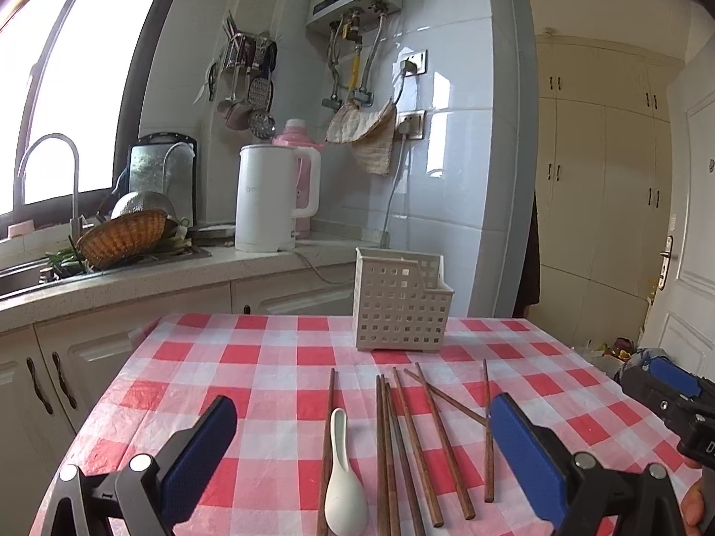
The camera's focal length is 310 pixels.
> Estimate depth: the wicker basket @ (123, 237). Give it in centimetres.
Depth: 43.0 cm.
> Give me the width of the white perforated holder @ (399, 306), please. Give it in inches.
Something like 5.9 in.
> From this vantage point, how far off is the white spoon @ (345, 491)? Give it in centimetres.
That's 20.8 cm.
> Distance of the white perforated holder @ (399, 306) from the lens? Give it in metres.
Approximately 0.451 m.
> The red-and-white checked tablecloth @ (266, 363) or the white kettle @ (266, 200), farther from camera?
It's the white kettle.
